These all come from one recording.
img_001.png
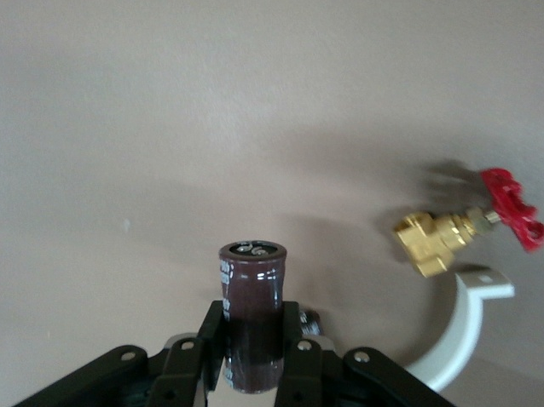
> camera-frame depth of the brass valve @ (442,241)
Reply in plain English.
Along the camera's viewing axis, the brass valve @ (442,241) is 7.8 in out.
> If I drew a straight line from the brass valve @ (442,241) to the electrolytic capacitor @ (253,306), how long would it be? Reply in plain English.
Between the brass valve @ (442,241) and the electrolytic capacitor @ (253,306), the distance is 5.0 in.
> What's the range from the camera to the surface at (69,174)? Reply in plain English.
The distance from the camera to the surface at (69,174) is 10.3 in.
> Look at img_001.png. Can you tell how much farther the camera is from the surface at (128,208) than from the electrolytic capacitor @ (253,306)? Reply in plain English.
Along the optical axis, the surface at (128,208) is offset behind the electrolytic capacitor @ (253,306) by 4.7 in.
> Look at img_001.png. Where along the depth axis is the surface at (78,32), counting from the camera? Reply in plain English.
The z-distance from the camera to the surface at (78,32) is 9.3 in.
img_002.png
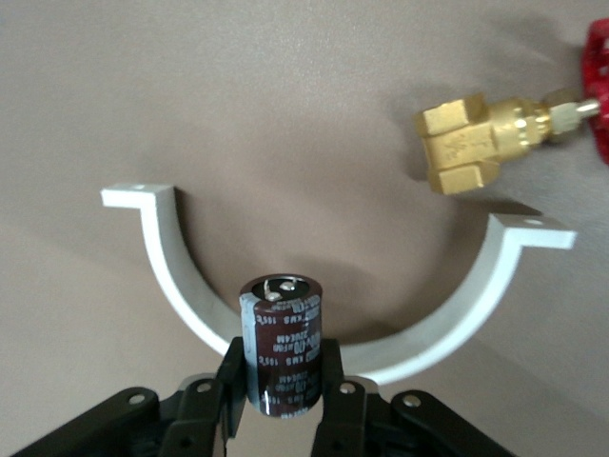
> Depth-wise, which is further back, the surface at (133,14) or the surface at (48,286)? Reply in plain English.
Of the surface at (133,14) and the surface at (48,286), the more distant from the viewpoint is the surface at (48,286).
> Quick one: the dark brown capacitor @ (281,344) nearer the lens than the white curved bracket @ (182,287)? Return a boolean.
True
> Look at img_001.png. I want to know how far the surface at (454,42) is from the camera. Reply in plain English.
The camera sees the surface at (454,42) at a depth of 7.8 in.
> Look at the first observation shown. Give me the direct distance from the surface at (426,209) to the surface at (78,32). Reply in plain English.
The straight-line distance between the surface at (426,209) and the surface at (78,32) is 10.8 in.
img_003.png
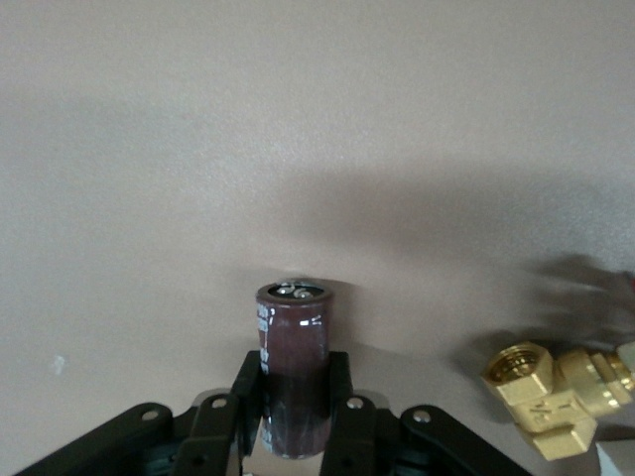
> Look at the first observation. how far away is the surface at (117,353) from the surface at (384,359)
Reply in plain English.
The 3D distance between the surface at (384,359) and the surface at (117,353) comes to 3.5 in.
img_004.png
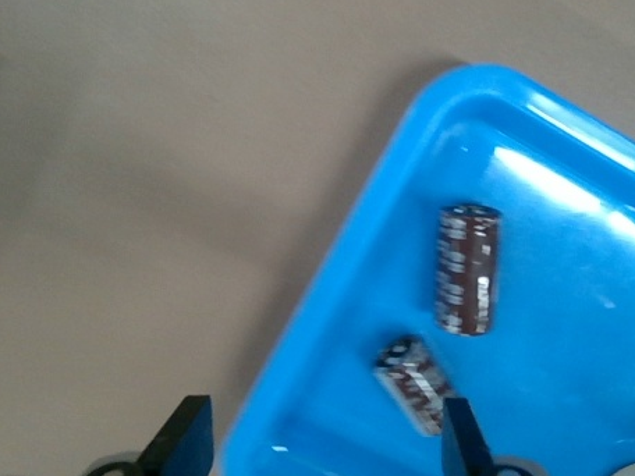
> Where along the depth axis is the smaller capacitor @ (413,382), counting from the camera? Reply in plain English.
The range from the camera to the smaller capacitor @ (413,382) is 10.5 in.
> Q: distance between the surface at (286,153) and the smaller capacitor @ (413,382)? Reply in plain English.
The direct distance between the surface at (286,153) and the smaller capacitor @ (413,382) works out to 5.2 in.
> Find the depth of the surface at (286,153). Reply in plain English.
The distance between the lens and the surface at (286,153) is 10.8 in.
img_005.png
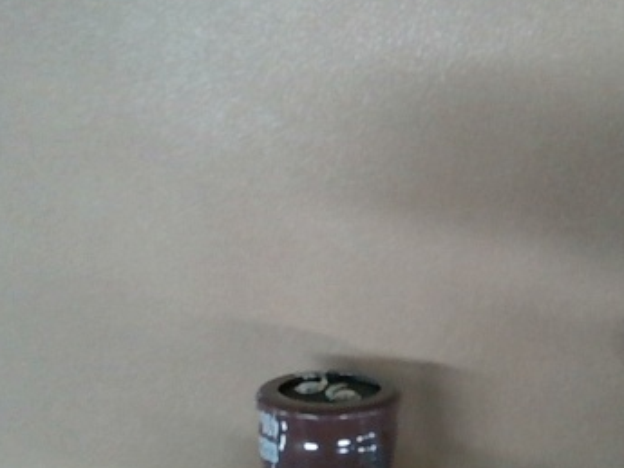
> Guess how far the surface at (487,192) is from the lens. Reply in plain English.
The surface at (487,192) sits 6.0 in from the camera.
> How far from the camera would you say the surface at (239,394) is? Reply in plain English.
The distance between the lens and the surface at (239,394) is 7.0 in.
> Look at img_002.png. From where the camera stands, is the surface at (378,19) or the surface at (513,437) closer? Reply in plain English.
Looking at the surface at (378,19) and the surface at (513,437), what sits nearer the lens is the surface at (378,19).
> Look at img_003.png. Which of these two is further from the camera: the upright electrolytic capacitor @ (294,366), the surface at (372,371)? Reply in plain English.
As for the upright electrolytic capacitor @ (294,366) and the surface at (372,371), the farther away is the surface at (372,371).
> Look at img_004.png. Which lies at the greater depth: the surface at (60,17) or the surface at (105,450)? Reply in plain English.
Of the pair the surface at (60,17) and the surface at (105,450), the one farther out is the surface at (105,450).
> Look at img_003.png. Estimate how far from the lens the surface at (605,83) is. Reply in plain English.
From where the picture was taken, the surface at (605,83) is about 5.5 in away.
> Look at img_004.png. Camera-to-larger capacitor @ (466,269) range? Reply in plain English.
The z-distance from the camera to the larger capacitor @ (466,269) is 10.1 in.
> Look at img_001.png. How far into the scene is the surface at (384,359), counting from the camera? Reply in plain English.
The scene depth at the surface at (384,359) is 4.3 in.
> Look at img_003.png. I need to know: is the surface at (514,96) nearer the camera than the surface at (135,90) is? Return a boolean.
True
